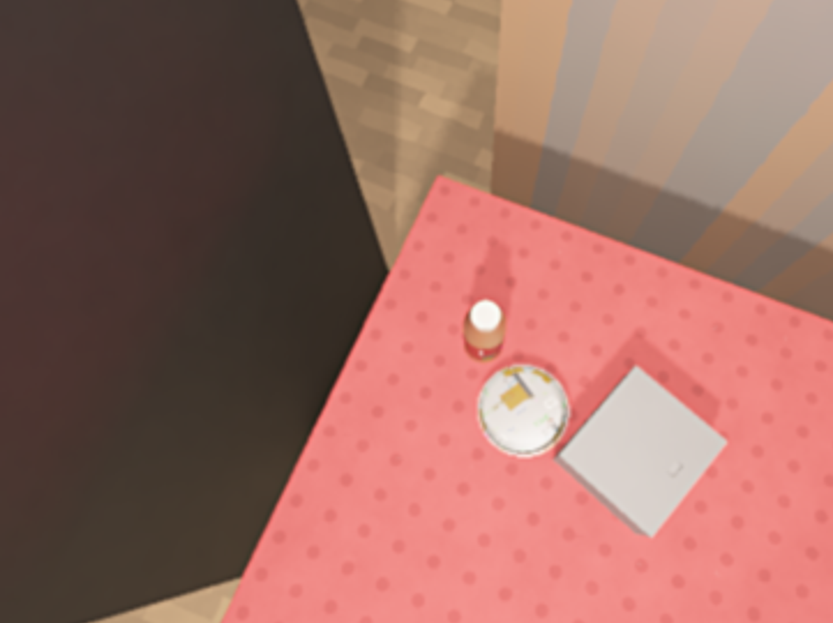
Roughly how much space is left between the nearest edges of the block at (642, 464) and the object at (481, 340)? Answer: 131 millimeters
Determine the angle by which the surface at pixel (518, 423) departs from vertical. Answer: 90 deg
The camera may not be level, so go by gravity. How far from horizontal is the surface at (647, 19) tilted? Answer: 90 deg
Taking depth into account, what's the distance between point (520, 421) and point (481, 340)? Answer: 125 millimeters
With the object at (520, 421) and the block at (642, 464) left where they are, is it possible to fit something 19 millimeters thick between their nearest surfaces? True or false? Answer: false
